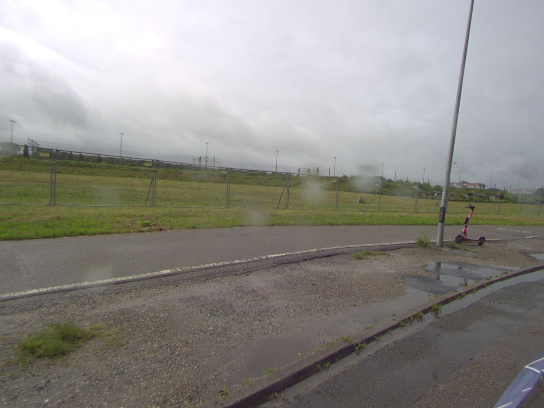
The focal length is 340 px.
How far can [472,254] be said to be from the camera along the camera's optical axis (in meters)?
8.86

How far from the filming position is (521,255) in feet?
30.1

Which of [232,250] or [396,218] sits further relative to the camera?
[396,218]

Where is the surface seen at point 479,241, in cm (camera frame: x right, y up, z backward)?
(664, -117, -1095)

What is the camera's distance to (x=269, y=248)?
6.98 meters

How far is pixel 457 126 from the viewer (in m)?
9.93

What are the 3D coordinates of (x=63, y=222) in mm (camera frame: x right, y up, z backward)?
(-4809, -424, -7701)

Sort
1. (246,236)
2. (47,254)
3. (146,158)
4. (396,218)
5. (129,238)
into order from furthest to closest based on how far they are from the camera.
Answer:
1. (396,218)
2. (146,158)
3. (246,236)
4. (129,238)
5. (47,254)

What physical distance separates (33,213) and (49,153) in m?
3.54

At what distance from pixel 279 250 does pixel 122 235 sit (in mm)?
3281

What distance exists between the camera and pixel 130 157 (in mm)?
12825

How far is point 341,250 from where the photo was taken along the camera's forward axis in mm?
7654

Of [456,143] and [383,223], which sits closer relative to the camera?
[456,143]

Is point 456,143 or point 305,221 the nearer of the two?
point 456,143

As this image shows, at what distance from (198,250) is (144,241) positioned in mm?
1272

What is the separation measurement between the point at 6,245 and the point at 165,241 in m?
2.57

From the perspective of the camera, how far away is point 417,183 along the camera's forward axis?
900 inches

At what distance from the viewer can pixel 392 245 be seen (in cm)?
889

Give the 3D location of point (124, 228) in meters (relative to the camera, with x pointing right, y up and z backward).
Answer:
(-3.33, -0.53, -7.59)

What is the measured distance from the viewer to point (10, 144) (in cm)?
1030

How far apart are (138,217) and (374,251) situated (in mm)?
6127

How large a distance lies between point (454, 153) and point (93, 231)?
9.59 m

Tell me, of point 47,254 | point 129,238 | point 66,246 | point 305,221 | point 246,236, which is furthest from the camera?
point 305,221
